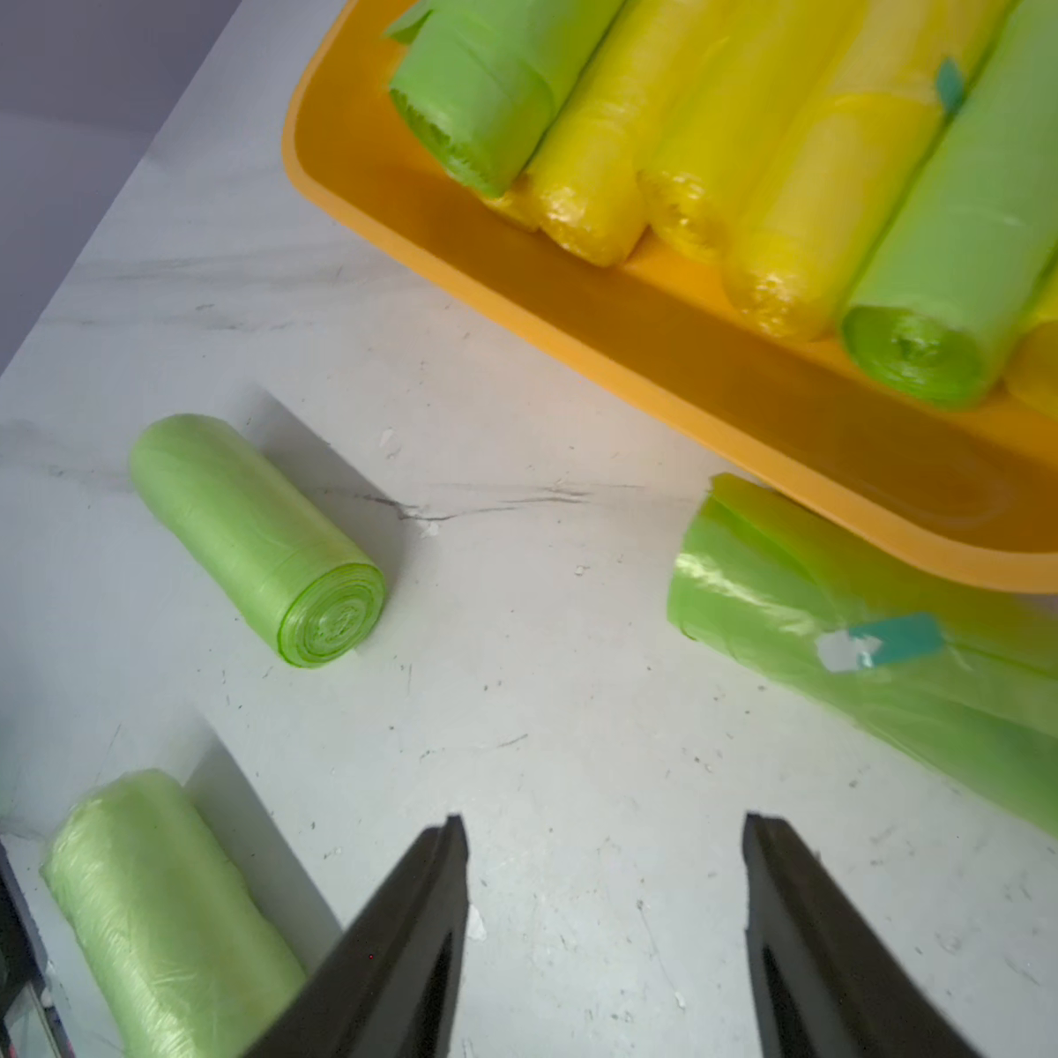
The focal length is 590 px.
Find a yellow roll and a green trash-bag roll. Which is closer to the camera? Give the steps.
Yellow roll: at (847, 160), depth: about 18.4 cm
Green trash-bag roll: at (194, 967), depth: about 21.2 cm
Compare the depths: 18.4 < 21.2
Closer to the camera: yellow roll
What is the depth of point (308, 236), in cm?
34.8
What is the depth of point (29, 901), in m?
0.306
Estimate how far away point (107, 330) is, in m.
0.400
